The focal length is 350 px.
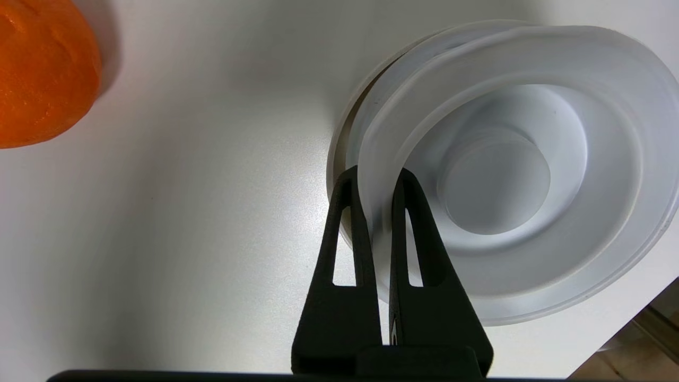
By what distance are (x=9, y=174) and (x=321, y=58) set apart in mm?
178

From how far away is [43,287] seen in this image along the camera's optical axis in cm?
20.7

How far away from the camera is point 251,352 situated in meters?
0.239

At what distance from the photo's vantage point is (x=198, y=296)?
0.220 m

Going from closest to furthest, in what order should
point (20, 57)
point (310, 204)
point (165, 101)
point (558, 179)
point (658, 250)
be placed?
point (20, 57) → point (558, 179) → point (165, 101) → point (310, 204) → point (658, 250)

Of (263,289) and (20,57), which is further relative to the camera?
(263,289)

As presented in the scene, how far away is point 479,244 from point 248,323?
15.7 cm

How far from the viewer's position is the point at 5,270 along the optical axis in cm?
20.1

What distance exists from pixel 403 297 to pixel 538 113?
0.101m

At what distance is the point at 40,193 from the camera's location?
18.8 centimetres

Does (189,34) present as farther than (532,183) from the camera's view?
Yes

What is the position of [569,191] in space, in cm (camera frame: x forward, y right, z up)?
(15.3, 10.2, 0.2)

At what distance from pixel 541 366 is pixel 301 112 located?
26.5 cm

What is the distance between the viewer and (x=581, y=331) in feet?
0.850

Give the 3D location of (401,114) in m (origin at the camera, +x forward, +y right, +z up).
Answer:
(0.118, 0.020, 0.028)

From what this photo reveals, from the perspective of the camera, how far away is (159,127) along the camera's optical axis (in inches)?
7.20

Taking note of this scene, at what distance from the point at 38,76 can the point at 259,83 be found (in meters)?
0.088

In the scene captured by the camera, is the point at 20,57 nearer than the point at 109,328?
Yes

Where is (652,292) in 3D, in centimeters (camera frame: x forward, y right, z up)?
(25.2, 22.8, -7.1)

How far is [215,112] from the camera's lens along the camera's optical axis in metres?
0.183

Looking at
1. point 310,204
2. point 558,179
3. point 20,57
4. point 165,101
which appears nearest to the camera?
point 20,57

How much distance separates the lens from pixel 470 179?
0.452 feet

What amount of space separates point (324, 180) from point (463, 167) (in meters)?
0.087
